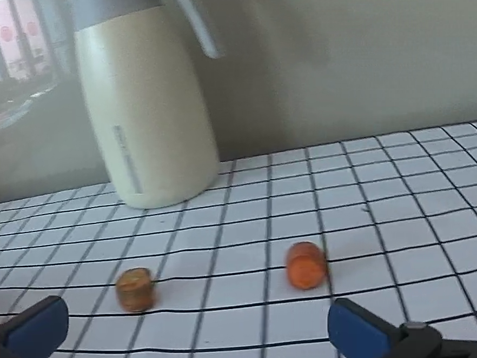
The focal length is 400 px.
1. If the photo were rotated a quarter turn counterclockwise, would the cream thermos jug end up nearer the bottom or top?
bottom
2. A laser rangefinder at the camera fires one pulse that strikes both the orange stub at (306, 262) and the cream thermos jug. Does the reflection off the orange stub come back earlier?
yes
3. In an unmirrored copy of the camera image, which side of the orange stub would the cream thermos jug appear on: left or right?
left
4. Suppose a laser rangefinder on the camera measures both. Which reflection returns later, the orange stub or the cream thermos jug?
the cream thermos jug
